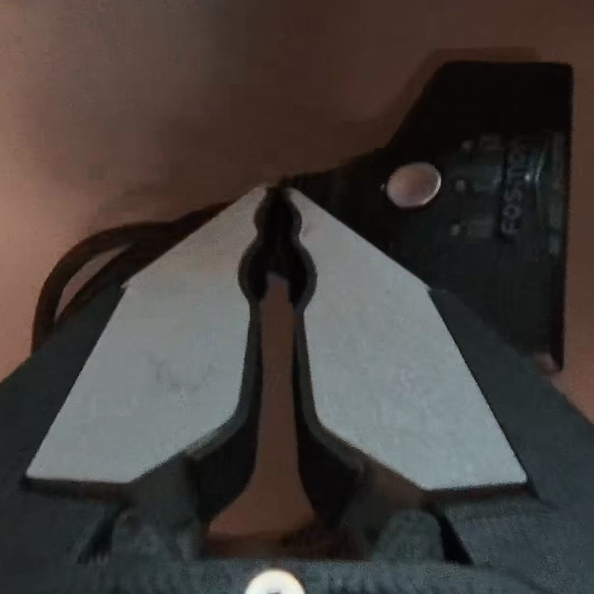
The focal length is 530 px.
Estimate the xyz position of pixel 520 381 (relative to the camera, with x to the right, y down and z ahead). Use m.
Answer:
(0.033, 0.011, 0.081)

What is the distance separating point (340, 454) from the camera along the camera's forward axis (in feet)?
0.236

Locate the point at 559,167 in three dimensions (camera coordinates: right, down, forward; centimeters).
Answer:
(6.3, -3.3, 12.6)

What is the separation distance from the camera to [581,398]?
0.545 ft

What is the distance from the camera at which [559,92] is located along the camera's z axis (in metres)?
0.133

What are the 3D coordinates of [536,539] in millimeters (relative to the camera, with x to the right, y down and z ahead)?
(27, 26, 63)

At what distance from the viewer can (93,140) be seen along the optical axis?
0.678 feet

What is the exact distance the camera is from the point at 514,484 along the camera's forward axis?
0.068m

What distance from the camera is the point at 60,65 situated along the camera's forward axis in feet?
0.684

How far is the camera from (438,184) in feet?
0.438

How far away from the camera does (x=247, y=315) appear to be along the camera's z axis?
90 mm

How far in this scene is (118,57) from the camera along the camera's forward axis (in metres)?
0.201

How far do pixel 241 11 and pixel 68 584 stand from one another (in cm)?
18.9
